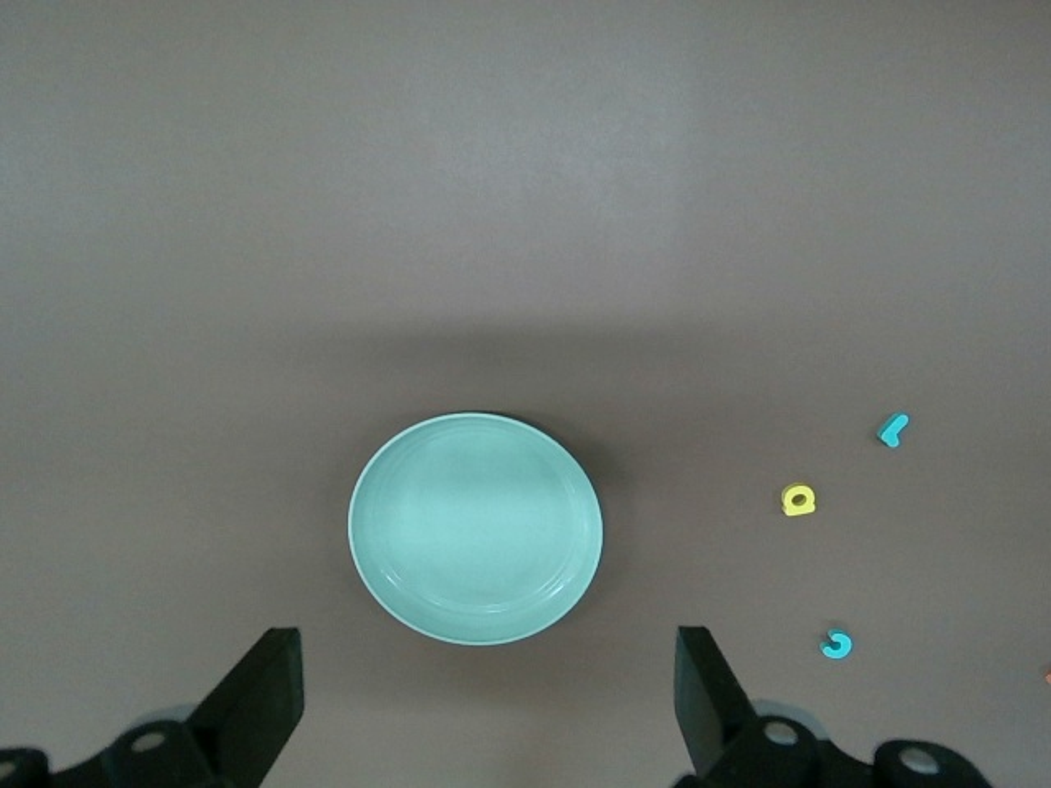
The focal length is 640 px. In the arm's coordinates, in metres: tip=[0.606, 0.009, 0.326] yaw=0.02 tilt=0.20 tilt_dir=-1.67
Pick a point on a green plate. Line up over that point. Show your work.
Green plate: at (475, 526)
Where the gripper would land: (526, 360)
Gap right in the picture ≈ -0.044 m
Gap up in the picture ≈ -0.134 m
Picture right, in the arm's axes = (cos(yaw), sin(yaw)) = (cos(0.02), sin(0.02)) = (1.000, 0.020)
Picture up, in the arm's axes = (-sin(yaw), cos(yaw)) = (-0.020, 1.000)
Move = gap right × picture right + gap up × picture up = -0.044 × (1.000, 0.020) + (-0.134) × (-0.020, 1.000) = (-0.041, -0.135) m
Goal = tip + move = (0.606, 0.009) + (-0.041, -0.135) = (0.565, -0.126) m
Distance to move = √((-0.041)² + (-0.135)²) = 0.141 m
Lined up already (within 0.02 m)? 0.141 ≥ 0.02, so no
